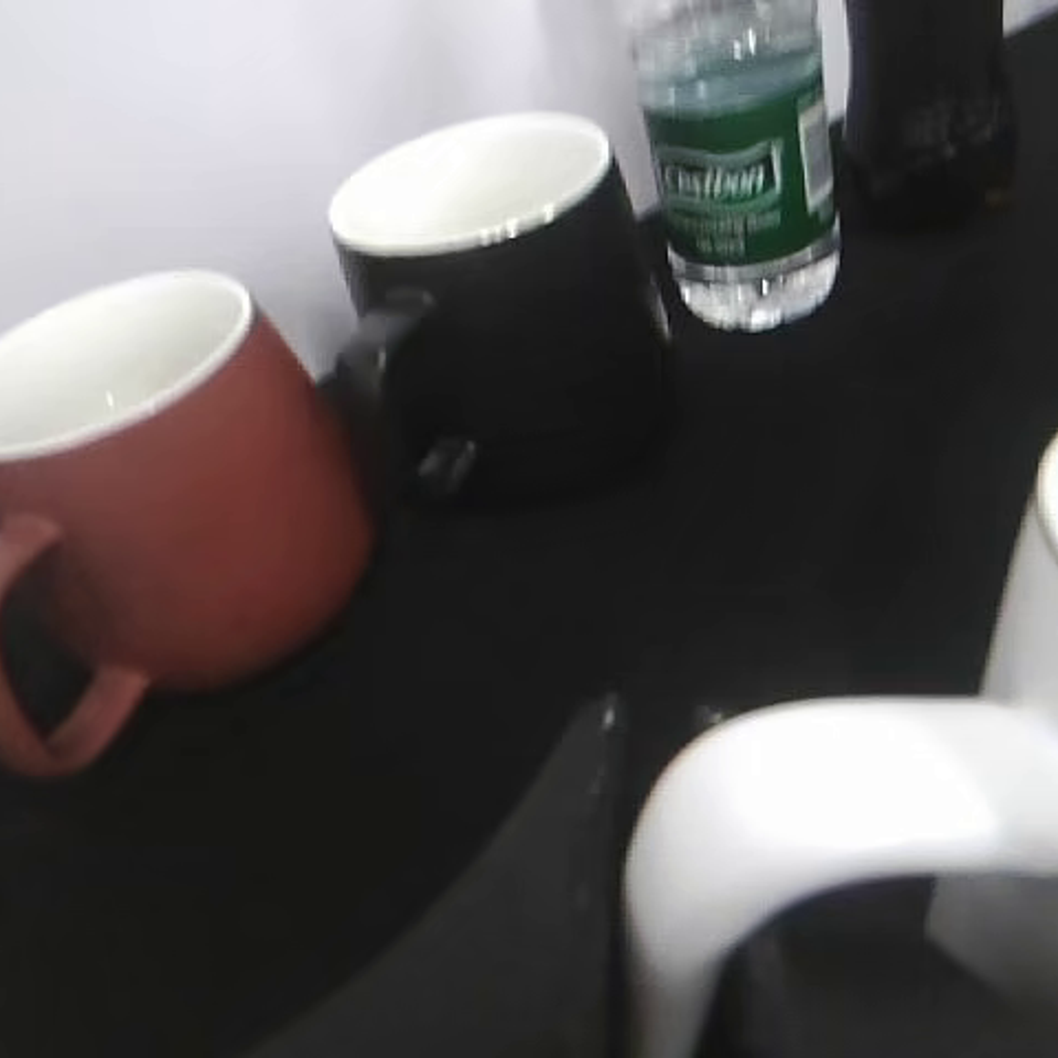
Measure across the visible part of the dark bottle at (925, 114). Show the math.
Physical size ≈ 4.9 cm
Edge pixels: (846, 116), (1012, 113)
Apparent size = √((1012 − 846)² + (116 − 113)²) = 166 px
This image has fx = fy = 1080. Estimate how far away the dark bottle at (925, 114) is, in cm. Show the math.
Distance = focal length × physical size ÷ apparent size = 1080 × 4.9 ÷ 166 = 31.9 cm
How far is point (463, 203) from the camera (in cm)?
28.4
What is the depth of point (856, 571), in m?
0.229
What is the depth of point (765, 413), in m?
0.282
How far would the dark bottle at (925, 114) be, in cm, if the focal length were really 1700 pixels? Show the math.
Distance = focal length × physical size ÷ apparent size = 1700 × 4.9 ÷ 166 = 50.2 cm
